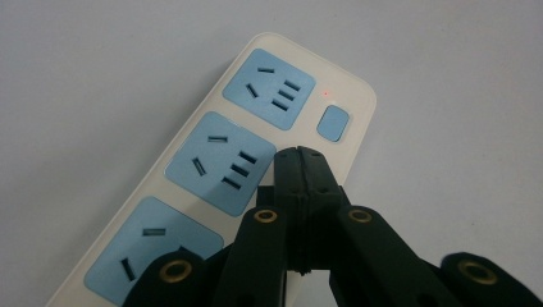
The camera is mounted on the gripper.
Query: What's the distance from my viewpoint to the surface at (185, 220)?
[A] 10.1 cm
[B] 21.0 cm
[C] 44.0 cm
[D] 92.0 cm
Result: [A] 10.1 cm
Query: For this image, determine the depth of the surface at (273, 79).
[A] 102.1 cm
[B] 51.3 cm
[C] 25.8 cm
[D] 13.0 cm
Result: [D] 13.0 cm
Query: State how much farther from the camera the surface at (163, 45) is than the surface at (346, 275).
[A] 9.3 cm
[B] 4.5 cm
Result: [A] 9.3 cm
